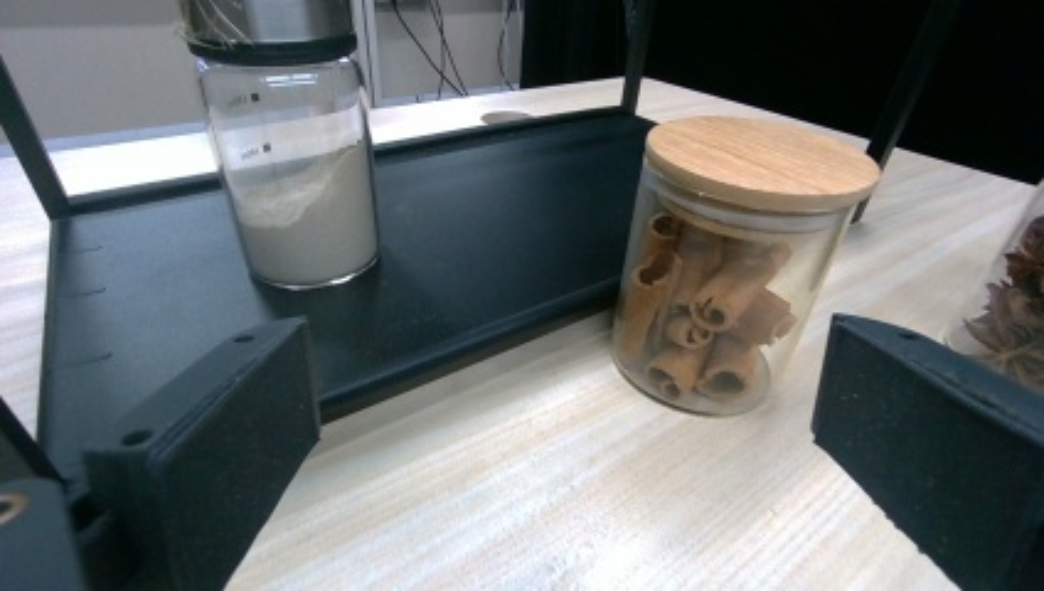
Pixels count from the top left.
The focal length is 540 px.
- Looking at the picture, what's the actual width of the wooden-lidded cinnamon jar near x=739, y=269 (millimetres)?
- 71 millimetres
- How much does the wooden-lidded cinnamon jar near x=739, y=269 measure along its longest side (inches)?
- 4.7 inches
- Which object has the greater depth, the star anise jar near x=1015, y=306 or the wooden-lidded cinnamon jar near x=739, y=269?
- the star anise jar
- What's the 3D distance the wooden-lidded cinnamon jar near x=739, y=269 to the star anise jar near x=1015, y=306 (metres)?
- 0.143 metres
